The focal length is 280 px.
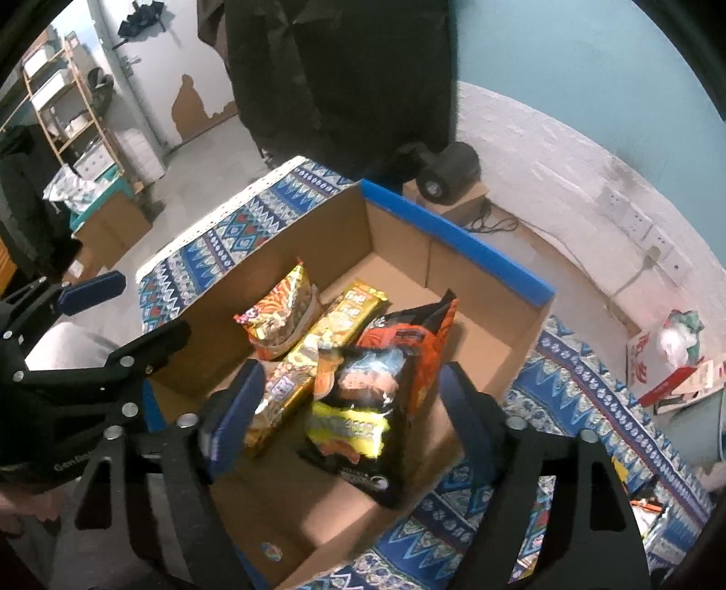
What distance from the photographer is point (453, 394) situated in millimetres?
93

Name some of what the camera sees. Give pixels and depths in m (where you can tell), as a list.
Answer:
- black cylinder (448, 172): 0.697 m
- open cardboard box (453, 240): 0.231 m
- red-and-yellow bag (277, 317): 0.250 m
- shelf (59, 105)
- orange-and-black bag (408, 336): 0.214 m
- long yellow pack (336, 327): 0.278 m

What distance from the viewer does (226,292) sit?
23.9cm

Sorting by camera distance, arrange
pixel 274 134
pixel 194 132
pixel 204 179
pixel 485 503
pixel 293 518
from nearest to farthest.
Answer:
pixel 485 503 → pixel 293 518 → pixel 274 134 → pixel 204 179 → pixel 194 132

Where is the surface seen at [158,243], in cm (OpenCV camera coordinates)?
(-93.0, -24.5, 109.7)

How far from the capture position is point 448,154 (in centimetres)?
72.2

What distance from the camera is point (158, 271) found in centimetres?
38.6

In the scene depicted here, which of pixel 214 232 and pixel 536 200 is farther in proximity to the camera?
pixel 536 200

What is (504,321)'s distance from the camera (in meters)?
0.240

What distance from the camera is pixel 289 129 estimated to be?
590mm

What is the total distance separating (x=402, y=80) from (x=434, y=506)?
0.792m

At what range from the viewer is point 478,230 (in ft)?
2.709

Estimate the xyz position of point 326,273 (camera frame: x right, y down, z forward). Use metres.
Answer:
(-0.029, -0.024, 0.328)

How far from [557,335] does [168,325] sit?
0.343 metres

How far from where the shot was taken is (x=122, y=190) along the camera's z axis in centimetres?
92.3

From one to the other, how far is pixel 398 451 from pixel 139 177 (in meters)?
2.075

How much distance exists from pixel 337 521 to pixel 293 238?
27.6cm

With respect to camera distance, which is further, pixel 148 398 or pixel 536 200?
pixel 536 200
